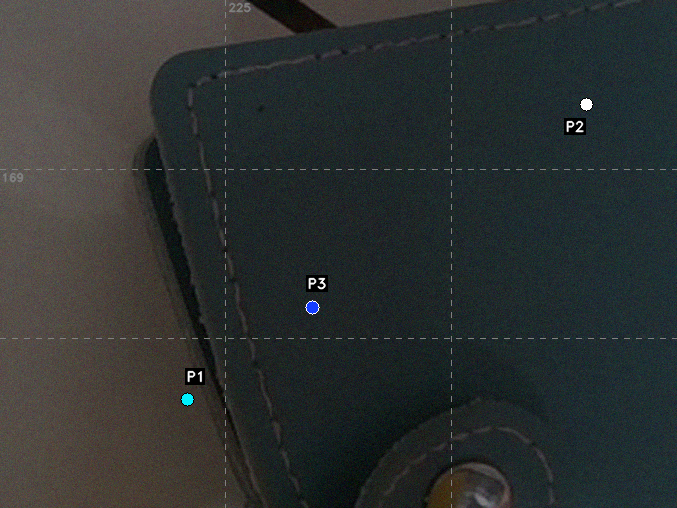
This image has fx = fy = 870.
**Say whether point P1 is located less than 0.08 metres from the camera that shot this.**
Nope

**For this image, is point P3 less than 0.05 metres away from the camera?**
Nope

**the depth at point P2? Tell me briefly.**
Point P2 has a depth from the camera of 0.103 metres.

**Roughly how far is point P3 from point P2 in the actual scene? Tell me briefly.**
The distance from point P3 to point P2 is 0.041 metres.

